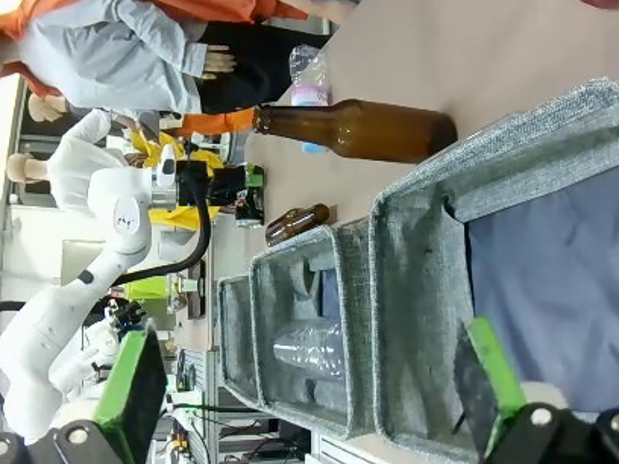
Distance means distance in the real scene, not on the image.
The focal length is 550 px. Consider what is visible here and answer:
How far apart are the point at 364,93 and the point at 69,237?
5661 mm

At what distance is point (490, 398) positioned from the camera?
113mm

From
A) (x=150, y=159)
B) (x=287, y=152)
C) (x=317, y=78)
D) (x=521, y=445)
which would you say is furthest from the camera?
(x=150, y=159)

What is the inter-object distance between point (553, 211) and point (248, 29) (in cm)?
119.8

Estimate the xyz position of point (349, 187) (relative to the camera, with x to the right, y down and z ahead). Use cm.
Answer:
(5.4, -6.0, 73.6)

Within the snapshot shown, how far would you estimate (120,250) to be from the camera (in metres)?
0.997

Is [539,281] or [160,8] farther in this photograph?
[160,8]

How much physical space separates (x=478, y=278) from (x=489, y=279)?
0.046 ft

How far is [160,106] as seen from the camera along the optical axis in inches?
58.67

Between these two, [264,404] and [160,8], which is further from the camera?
[160,8]

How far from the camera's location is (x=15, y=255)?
535.0 centimetres

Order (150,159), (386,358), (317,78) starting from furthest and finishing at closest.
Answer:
(150,159) > (317,78) > (386,358)

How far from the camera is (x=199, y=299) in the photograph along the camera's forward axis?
2.439m

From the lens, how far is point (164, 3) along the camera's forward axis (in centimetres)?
126.6

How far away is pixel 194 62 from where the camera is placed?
1340 millimetres

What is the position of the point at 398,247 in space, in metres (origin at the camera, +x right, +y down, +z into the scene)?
(0.079, 0.015, 0.485)

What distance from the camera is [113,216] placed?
992 millimetres

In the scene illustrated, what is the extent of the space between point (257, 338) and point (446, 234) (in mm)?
378

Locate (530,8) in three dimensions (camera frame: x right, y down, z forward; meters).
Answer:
(0.183, -0.181, 0.402)

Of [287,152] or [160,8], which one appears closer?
[287,152]

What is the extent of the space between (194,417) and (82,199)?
115.8cm

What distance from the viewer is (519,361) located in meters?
0.403

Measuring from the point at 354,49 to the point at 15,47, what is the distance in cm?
97.2
